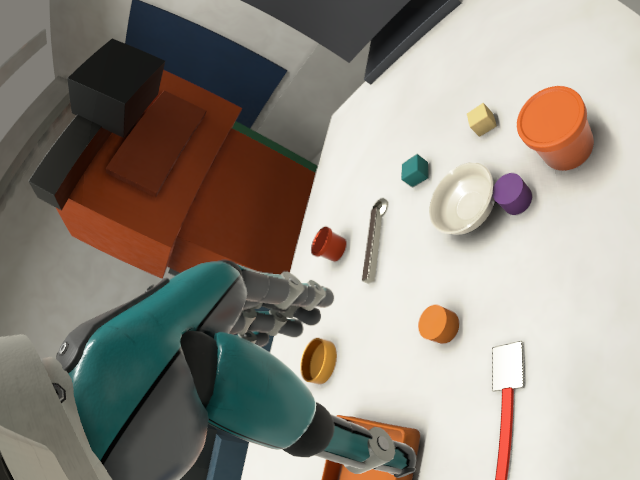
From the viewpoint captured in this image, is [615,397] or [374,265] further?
[374,265]

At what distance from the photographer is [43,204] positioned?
289.5cm

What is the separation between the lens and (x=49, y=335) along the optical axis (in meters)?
2.540

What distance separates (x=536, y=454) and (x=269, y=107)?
3843 mm

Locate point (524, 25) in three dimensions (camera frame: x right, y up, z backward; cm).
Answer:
(35.8, 37.5, -35.2)

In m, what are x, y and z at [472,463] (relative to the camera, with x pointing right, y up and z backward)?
(0.145, -0.212, -0.208)

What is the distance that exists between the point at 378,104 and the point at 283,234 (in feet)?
2.353

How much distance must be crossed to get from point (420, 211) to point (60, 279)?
4.202 metres

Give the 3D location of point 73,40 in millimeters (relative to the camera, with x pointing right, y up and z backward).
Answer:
(-3385, 2740, -2540)

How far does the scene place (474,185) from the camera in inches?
13.91

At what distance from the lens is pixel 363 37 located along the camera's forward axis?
32.46 inches

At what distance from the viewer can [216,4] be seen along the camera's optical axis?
2281 mm

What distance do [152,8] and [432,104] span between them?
3.486m

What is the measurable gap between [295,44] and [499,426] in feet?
10.760

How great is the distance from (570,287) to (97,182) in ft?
4.045

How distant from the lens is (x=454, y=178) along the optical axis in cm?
37.5

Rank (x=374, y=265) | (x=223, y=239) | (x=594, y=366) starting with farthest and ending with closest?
(x=223, y=239) > (x=374, y=265) > (x=594, y=366)

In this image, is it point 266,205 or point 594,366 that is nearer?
point 594,366

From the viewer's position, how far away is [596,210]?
0.203 meters

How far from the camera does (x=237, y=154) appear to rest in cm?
130.6

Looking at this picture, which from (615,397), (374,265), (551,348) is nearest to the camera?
(615,397)

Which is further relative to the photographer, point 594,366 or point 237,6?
point 237,6

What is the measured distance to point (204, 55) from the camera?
2.830 meters
